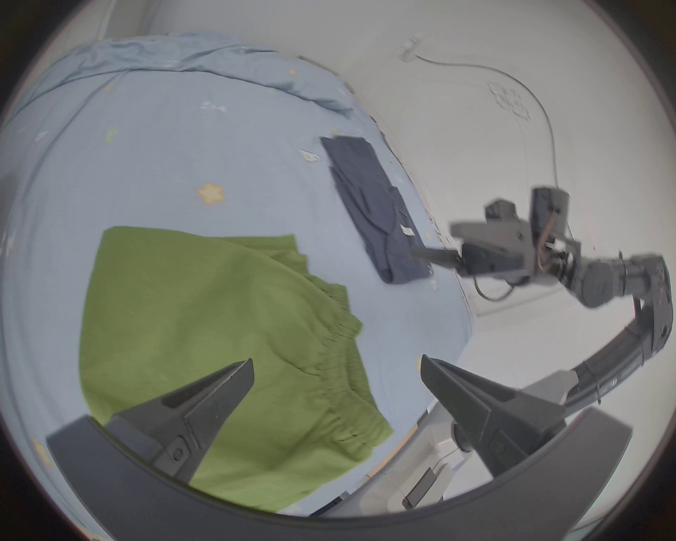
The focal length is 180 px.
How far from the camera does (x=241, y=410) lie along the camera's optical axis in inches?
5.18

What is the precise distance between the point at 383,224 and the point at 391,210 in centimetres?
6.9

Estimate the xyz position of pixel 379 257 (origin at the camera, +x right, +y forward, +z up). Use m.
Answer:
(0.078, 0.337, 0.025)

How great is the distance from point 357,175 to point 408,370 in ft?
1.42

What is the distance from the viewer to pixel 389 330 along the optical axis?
11.72 inches

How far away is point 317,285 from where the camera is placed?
0.23 metres

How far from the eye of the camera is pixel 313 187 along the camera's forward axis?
319mm

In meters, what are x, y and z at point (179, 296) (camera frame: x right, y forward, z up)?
(-0.144, 0.133, -0.023)

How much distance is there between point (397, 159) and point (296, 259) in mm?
760

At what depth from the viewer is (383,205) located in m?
0.42

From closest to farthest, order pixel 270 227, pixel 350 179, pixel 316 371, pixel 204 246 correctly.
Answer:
pixel 204 246 < pixel 316 371 < pixel 270 227 < pixel 350 179

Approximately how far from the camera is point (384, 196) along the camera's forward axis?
0.43 metres

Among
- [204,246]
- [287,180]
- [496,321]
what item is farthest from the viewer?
[496,321]

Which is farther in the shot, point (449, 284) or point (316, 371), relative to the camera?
point (449, 284)

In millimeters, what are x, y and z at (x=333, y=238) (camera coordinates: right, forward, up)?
(-7, 298, 54)

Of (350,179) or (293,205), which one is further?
(350,179)

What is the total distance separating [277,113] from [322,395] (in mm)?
562

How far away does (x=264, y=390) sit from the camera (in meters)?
0.15

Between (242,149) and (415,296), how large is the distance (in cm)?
44.2

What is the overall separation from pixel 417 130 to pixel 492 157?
0.36 metres

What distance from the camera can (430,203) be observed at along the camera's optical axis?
0.69 meters

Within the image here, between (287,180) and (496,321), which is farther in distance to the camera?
(496,321)

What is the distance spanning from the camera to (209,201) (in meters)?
0.19
